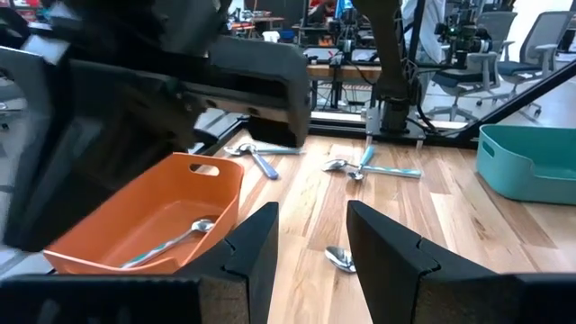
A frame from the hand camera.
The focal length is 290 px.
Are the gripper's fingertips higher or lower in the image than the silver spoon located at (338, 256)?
The gripper's fingertips are higher in the image.
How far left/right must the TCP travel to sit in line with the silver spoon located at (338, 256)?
4.5 centimeters to the right.
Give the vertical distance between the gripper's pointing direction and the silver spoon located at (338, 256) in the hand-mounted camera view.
Approximately 15.7 centimeters down.
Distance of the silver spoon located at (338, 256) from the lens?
Looks like 33.4 centimeters.
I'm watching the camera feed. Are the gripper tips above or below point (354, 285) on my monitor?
The gripper tips appear above point (354, 285) in the shot.
